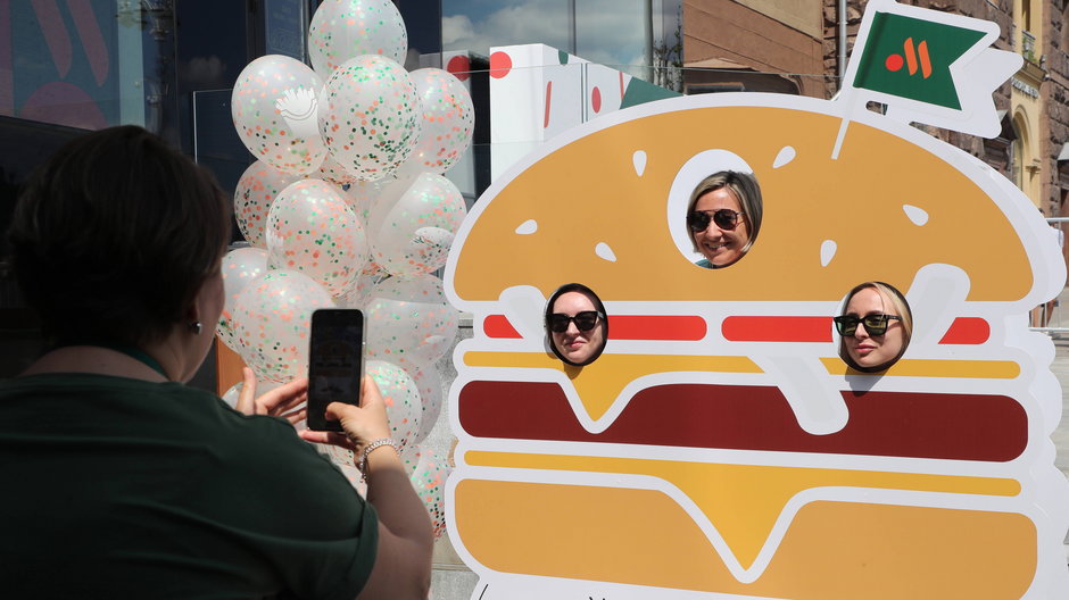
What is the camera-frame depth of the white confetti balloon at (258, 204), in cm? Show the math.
Edge pixels: (282, 172), (245, 241)
True span across the line of sight ≈ 27.0 cm
Span in the image = sqrt((282 - 245)^2 + (241 - 172)^2) = 78 px
Focal length ≈ 1050 px
Depth = focal length * true span / span in the image = 1050 * 27.0 / 78 = 363.5 cm
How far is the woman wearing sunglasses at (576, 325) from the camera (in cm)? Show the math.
Edge pixels: (576, 283), (576, 367)
True span across the line of sight ≈ 23.6 cm
Span in the image = 367 - 283 = 84 px
Depth = focal length * true span / span in the image = 1050 * 23.6 / 84 = 295.0 cm
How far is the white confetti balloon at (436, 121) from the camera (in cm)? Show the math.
Edge pixels: (441, 69), (439, 173)
True span across the line of sight ≈ 36.0 cm
Span in the image = sqrt((441 - 439)^2 + (173 - 69)^2) = 104 px
Depth = focal length * true span / span in the image = 1050 * 36.0 / 104 = 363.5 cm
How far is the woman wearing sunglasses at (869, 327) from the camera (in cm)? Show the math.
Edge pixels: (874, 281), (874, 374)
True span across the line of sight ≈ 23.1 cm
Span in the image = 374 - 281 = 93 px
Depth = focal length * true span / span in the image = 1050 * 23.1 / 93 = 260.8 cm
